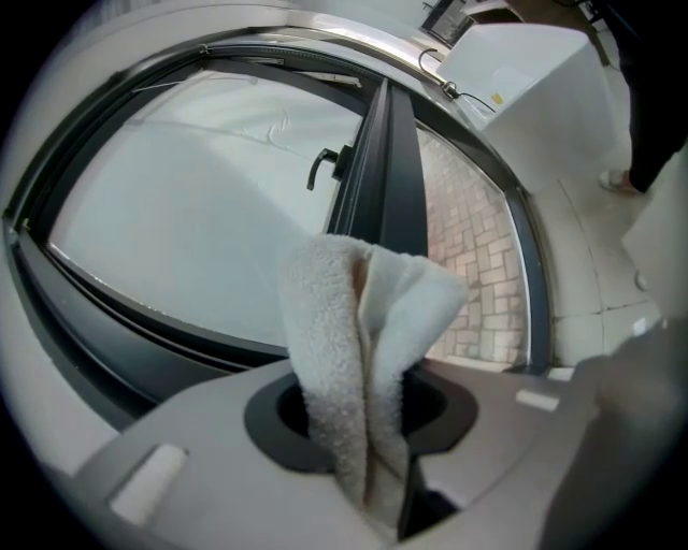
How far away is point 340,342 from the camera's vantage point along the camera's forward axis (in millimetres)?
71

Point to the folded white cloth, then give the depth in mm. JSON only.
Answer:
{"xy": [361, 323], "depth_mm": 81}

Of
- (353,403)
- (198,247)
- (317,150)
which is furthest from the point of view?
(317,150)

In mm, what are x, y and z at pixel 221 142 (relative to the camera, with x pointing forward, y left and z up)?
(221, 253, 258)

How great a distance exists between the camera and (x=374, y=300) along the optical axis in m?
0.084

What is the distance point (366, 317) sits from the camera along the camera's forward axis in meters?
0.082

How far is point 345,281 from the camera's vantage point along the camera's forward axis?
0.263 feet

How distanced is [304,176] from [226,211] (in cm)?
15.3

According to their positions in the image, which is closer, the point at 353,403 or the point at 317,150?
the point at 353,403

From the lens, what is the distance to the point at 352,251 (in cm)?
8.6

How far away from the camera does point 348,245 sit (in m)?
0.086

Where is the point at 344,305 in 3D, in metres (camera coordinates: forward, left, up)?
(0.076, 0.002, -0.016)

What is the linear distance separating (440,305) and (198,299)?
259 millimetres

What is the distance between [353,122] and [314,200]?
1.226 feet

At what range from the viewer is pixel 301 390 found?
68 millimetres

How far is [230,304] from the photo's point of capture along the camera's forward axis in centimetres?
18.1

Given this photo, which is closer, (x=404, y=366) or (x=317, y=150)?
(x=404, y=366)

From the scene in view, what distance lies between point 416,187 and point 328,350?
0.604 ft
